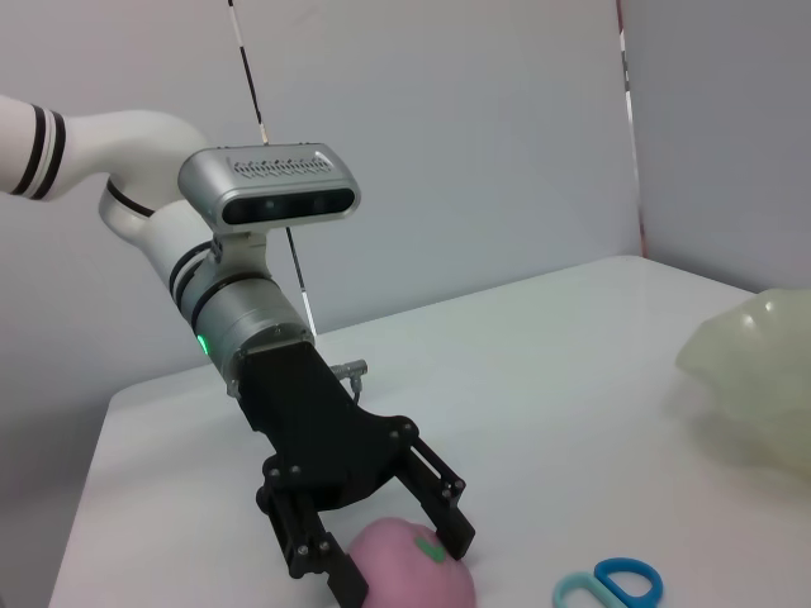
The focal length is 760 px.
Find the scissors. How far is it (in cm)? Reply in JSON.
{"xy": [598, 585], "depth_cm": 36.3}
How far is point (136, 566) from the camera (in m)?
0.466
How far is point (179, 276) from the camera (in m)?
0.451
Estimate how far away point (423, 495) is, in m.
0.391
